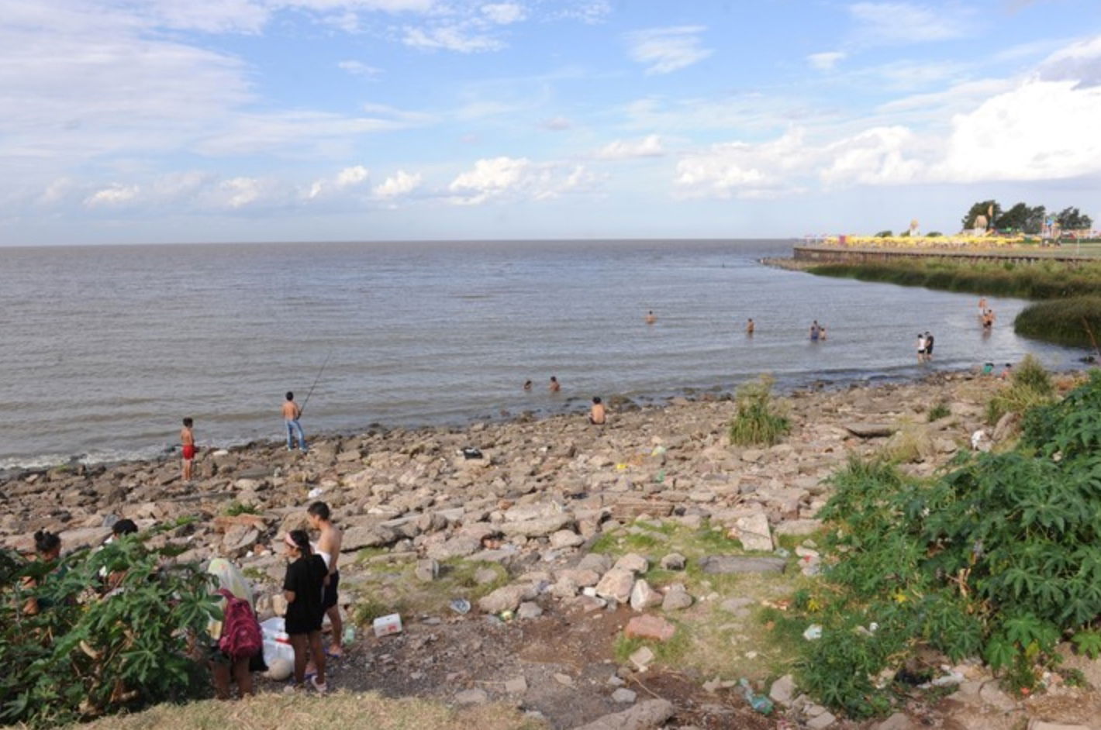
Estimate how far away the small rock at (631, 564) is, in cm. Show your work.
Edge pixels: (617, 559), (648, 568)
Actual size ≈ 33.7 cm
Size in the image = √((648 − 617)² + (568 − 559)²) = 32 px
Focal length ≈ 810 px
Distance from the camera = focal length × actual size ÷ size in the image = 810 × 33.7 ÷ 32 = 853.0 cm
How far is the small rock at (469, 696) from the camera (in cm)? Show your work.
Edge pixels: (454, 698), (487, 695)
Actual size ≈ 25.5 cm
Size in the image = √((487 − 454)² + (698 − 695)²) = 33 px
Distance from the camera = focal length × actual size ÷ size in the image = 810 × 25.5 ÷ 33 = 625.9 cm
